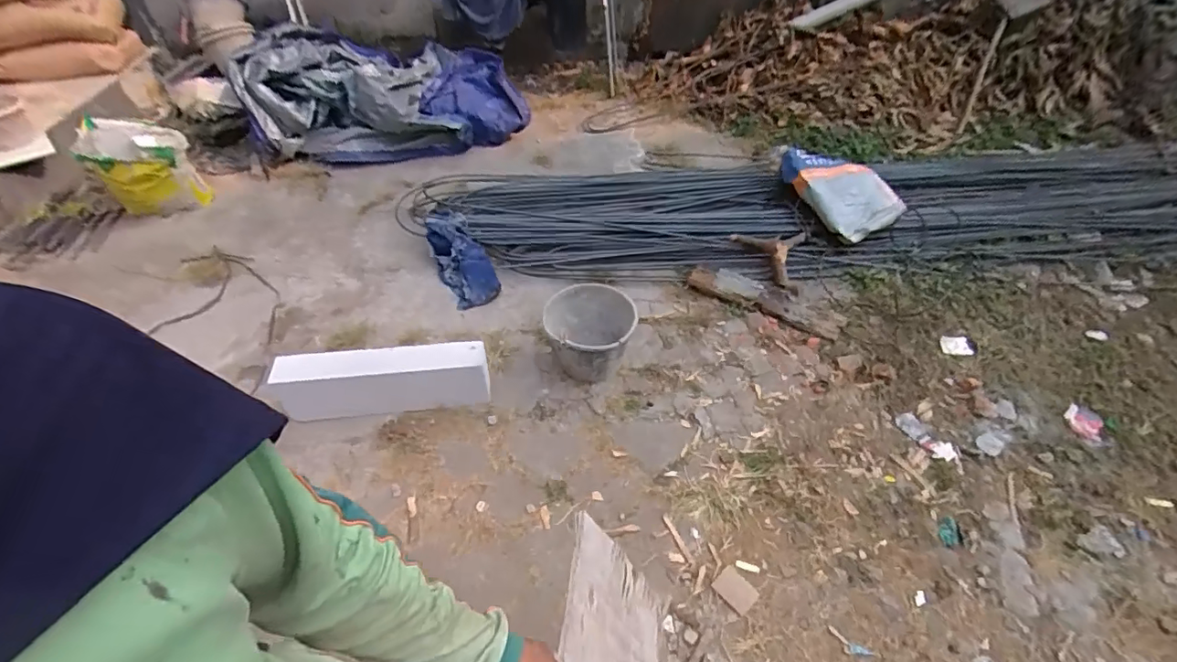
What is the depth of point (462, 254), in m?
1.839
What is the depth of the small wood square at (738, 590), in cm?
127.5
